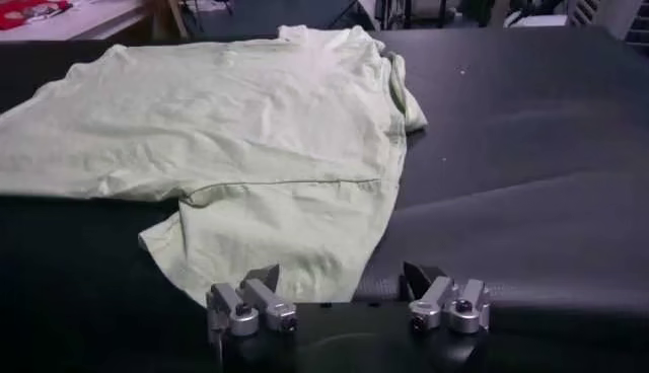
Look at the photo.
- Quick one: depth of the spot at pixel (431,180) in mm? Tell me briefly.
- It's about 305 millimetres away.
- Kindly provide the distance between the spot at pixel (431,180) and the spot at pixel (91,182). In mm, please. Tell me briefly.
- Around 320 millimetres, point to point.
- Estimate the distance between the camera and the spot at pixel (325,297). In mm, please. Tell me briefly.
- I'd estimate 223 millimetres.
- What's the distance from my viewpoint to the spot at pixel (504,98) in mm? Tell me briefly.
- 407 millimetres.
